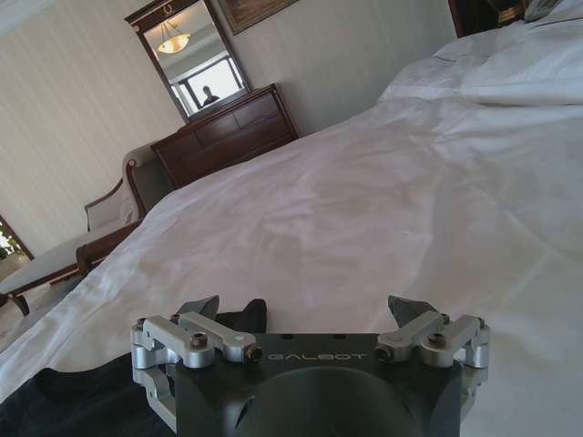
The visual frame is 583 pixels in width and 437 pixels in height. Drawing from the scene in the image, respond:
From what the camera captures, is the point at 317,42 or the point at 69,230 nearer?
the point at 317,42

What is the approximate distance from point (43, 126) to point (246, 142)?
205.4 centimetres

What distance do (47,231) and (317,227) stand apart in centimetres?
411.7

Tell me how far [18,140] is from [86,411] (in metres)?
3.98

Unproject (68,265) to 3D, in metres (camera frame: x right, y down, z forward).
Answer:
(-1.912, 0.380, 3.107)

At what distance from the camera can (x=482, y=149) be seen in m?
0.54

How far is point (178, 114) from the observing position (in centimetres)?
328.2

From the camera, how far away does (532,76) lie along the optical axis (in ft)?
1.98

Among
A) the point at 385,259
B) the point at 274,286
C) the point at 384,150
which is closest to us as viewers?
the point at 385,259

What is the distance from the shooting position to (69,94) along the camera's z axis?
10.662 ft

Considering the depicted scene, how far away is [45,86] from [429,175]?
380.3 cm

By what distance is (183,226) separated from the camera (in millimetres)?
919

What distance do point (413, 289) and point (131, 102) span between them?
350.6 centimetres

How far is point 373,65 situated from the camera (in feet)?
10.08

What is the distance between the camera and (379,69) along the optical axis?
3086mm

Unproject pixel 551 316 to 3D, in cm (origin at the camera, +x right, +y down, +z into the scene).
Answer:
(17.5, 6.2, 23.4)

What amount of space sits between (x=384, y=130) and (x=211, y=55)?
8.798 ft

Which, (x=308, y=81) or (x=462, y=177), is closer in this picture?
(x=462, y=177)

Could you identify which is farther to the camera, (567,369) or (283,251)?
(283,251)

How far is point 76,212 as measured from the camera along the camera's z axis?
3670mm

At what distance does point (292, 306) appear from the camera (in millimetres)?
412

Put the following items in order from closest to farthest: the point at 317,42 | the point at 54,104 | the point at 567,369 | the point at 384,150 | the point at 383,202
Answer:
1. the point at 567,369
2. the point at 383,202
3. the point at 384,150
4. the point at 317,42
5. the point at 54,104

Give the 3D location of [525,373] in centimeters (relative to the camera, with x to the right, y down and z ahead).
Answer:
(14.2, 9.0, 21.0)
